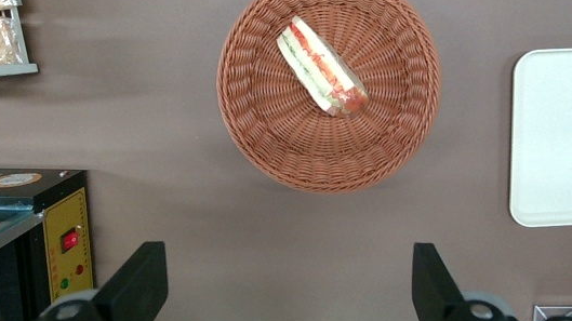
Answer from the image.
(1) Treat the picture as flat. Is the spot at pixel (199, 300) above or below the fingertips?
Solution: Below.
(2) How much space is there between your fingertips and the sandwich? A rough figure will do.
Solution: 14 inches.
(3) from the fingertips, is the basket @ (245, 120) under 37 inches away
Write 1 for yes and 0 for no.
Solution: 1
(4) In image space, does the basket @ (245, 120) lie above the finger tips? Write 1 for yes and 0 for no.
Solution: 1.
